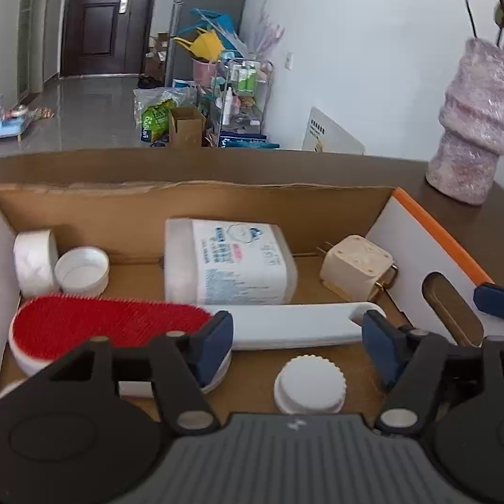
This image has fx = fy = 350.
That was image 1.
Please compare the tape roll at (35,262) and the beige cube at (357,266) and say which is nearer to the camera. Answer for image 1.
tape roll

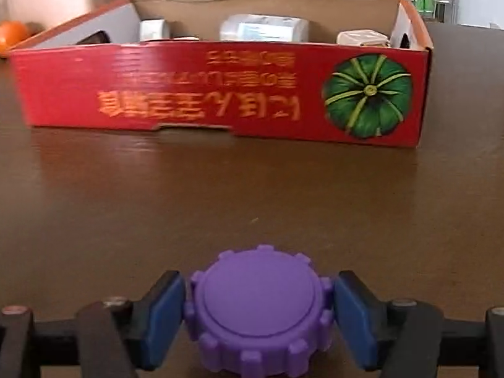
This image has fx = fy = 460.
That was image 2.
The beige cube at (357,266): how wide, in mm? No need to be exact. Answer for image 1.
49

